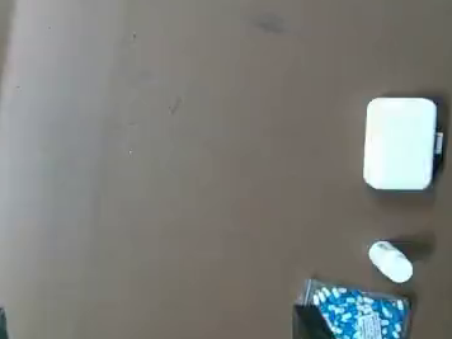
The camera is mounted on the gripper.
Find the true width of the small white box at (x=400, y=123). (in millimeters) 79 millimetres
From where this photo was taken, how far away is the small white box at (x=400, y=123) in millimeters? 568 millimetres
